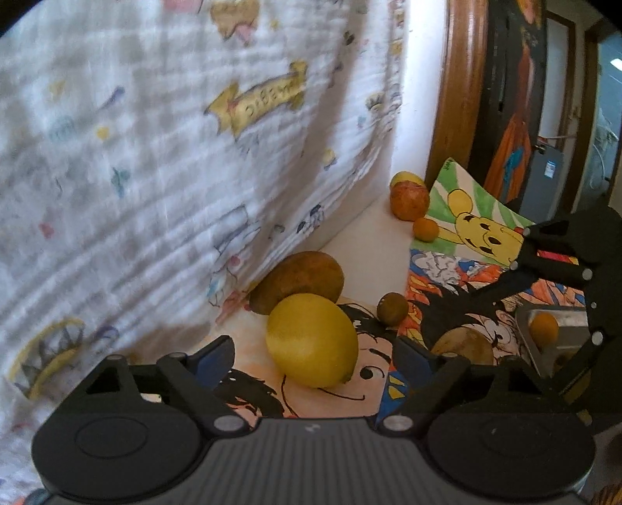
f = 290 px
Operator: which one is more distant pixel 343,137 or pixel 530,166
Tell me briefly.
Robot: Pixel 530,166, I'd say.
Operator: How far is pixel 524,86 from where the picture was taken in centimeters? Tell me briefly.
Robot: Looks like 63.9 cm.
Operator: Estimate the true distance between pixel 343,137 and pixel 458,180. Use centimeters. Tell me briefly.
Robot: About 32.5 cm apart.
Operator: What distance separates pixel 532,217 from the camera in centimeters? Tell me briefly.
Robot: Approximately 144.7 cm.
Operator: What's the front-to-back distance from pixel 162,339 to pixel 334,159, relative to the camera in centimeters? Answer in a sentence.
Robot: Pixel 334,159 sits 11.6 cm further back.
Operator: Distance, pixel 162,339 to pixel 532,217 in centimeters? Tell me briefly.
Robot: Just about 202.2 cm.
Operator: Estimate how far from the lens pixel 458,180 is. Use centimeters. Tell me briefly.
Robot: Around 45.5 cm.
